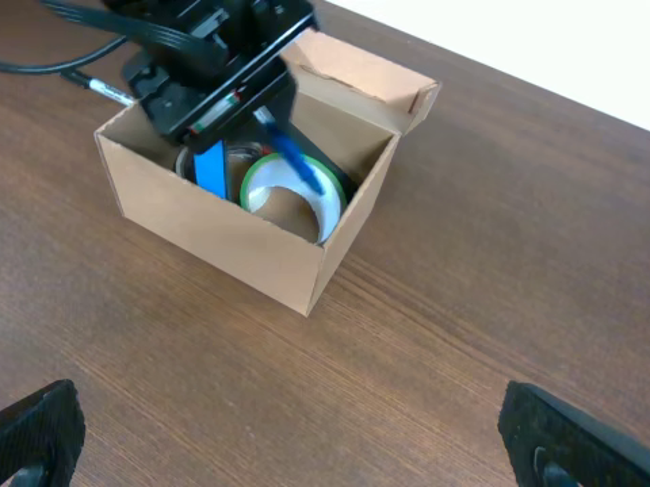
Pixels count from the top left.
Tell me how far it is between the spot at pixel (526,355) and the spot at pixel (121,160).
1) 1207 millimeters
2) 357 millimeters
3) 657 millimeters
2
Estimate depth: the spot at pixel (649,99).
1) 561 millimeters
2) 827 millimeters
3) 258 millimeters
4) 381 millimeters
1
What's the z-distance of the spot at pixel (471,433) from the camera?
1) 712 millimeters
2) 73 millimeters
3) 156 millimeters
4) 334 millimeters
4
